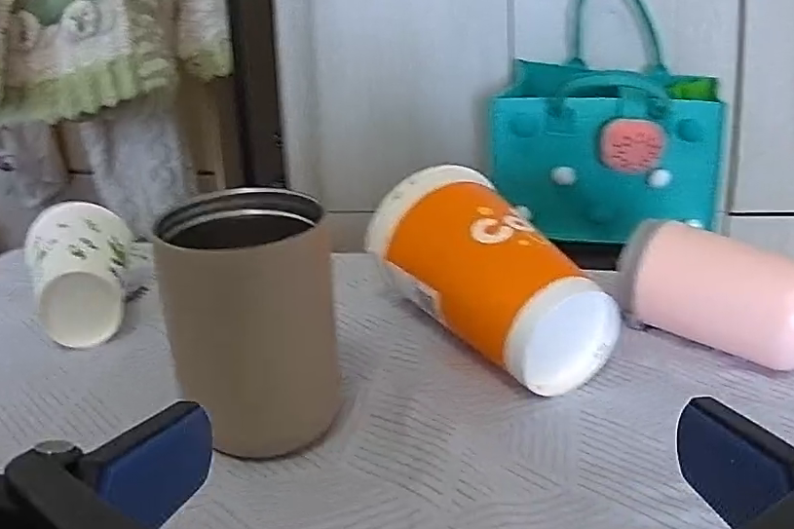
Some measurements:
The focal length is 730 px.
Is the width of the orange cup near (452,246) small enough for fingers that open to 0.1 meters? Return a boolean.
True

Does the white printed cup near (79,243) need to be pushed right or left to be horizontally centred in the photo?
Right

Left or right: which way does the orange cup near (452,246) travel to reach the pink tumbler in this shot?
Right

